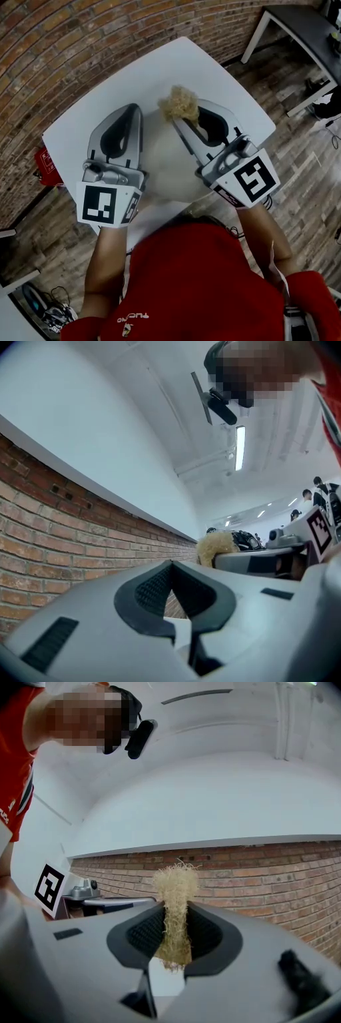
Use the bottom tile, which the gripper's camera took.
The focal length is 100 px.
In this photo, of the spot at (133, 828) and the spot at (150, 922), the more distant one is the spot at (133, 828).
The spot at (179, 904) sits 87 mm from the camera.
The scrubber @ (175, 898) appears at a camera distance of 88 mm.
